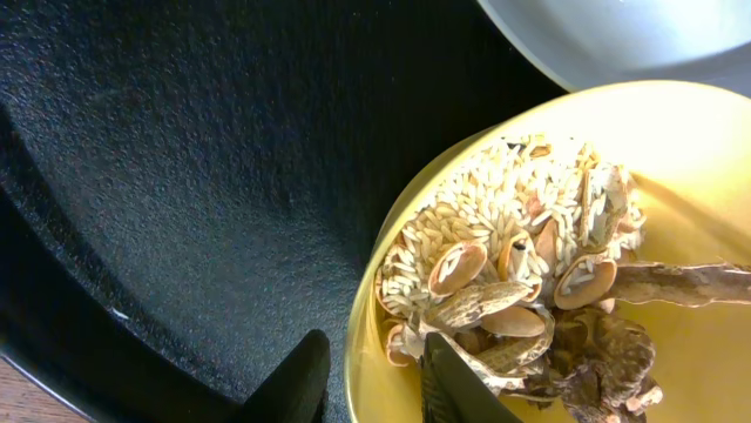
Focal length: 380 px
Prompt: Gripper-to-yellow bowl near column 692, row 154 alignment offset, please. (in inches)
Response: right 3.1, then up 1.8

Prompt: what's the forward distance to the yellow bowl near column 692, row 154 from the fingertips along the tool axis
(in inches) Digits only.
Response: 0.8

